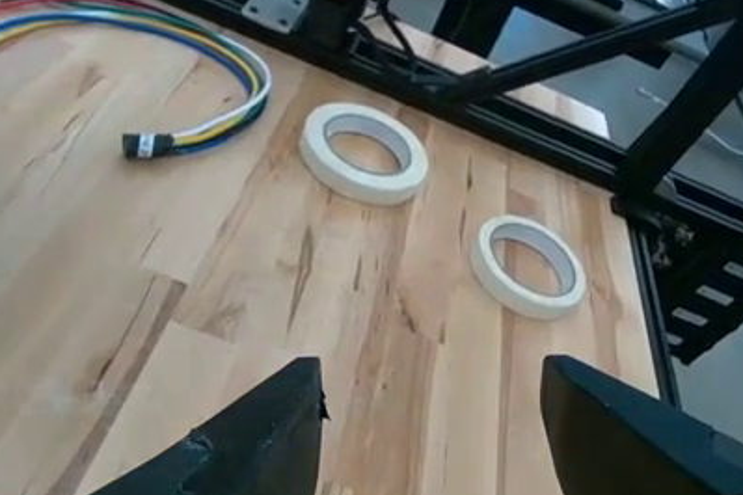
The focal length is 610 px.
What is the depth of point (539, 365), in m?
0.453
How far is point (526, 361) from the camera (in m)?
0.450
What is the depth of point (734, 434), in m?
1.706
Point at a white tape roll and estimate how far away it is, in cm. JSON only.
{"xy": [336, 118], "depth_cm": 54.4}
